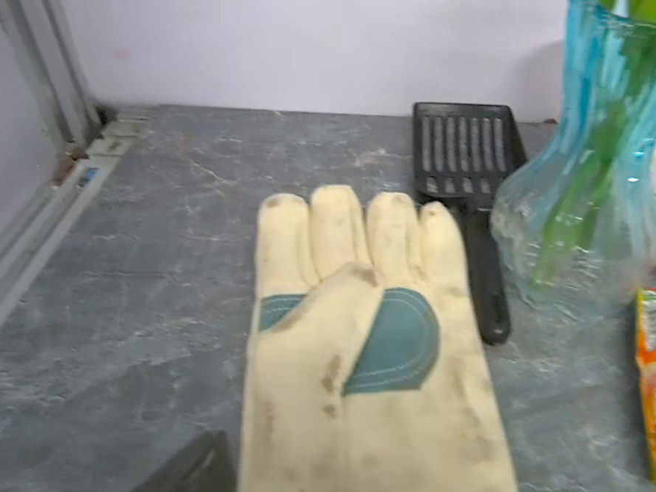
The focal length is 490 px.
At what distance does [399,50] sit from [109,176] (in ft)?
0.872

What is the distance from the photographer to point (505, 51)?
1.476ft

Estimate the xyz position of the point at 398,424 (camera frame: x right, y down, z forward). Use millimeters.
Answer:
(41, 88, 277)

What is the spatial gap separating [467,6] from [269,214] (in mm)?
254

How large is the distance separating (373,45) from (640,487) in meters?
0.389

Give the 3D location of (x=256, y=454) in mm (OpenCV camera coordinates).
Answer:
(-29, 93, 275)

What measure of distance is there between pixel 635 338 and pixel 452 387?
0.438 feet

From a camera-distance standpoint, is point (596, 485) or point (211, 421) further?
point (211, 421)

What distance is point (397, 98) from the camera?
0.492 m

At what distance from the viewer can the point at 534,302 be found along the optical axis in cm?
32.0

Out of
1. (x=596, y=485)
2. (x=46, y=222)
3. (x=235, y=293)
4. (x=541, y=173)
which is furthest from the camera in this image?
(x=46, y=222)

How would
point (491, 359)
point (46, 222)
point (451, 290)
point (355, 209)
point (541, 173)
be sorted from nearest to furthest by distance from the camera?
point (541, 173)
point (491, 359)
point (451, 290)
point (355, 209)
point (46, 222)

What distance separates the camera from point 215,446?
4.35 inches

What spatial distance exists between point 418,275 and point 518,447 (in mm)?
120

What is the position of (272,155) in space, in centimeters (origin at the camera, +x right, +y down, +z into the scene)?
(-4.5, -7.8, 46.8)

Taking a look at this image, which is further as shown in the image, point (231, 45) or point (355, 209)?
point (231, 45)

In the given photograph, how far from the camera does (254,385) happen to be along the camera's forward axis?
0.982 ft

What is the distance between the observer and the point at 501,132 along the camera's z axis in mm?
424

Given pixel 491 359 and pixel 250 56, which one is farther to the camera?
pixel 250 56

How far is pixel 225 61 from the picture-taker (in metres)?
0.487

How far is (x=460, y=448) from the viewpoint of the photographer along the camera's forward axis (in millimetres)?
264

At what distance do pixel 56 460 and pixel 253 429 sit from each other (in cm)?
9.4

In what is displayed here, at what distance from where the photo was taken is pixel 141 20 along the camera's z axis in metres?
0.469
